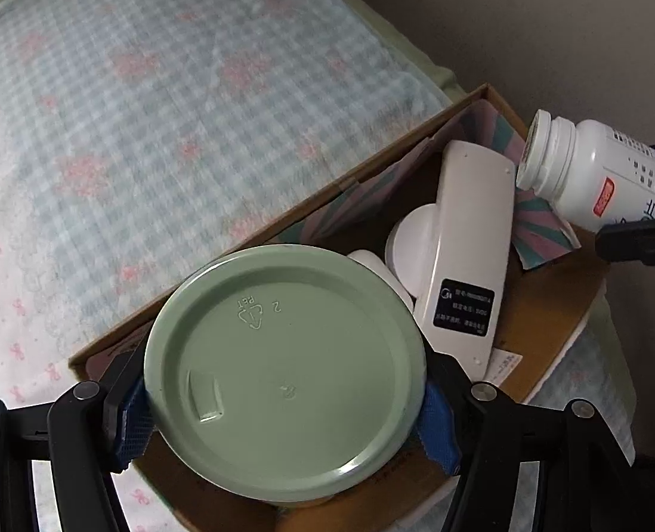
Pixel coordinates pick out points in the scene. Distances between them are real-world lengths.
Question: What's the straight distance from point <395, 326> over to point <401, 52>?
Answer: 34.9 cm

Question: I need to know if point <395, 326> is closer than 20 cm to the camera. Write 1 for yes and 0 for no.
Answer: 1

Question: Of point <447, 497> and point <401, 52>, which has the smaller depth?
Answer: point <447, 497>

Question: How much farther into the scene does point <85, 46> lie than point <70, 409>?
Answer: 20.2 cm

Question: How far is point <70, 409> located from point <85, 46>?
Answer: 37.7 cm

Question: How far away from the viewer does point <145, 37> sit?
Answer: 27.7 cm

Question: How much distance separates the camera from point <147, 138>?
Answer: 26.4 cm

Question: For the log: distance between point <447, 497> and point <145, 37>?
Answer: 50.7 cm

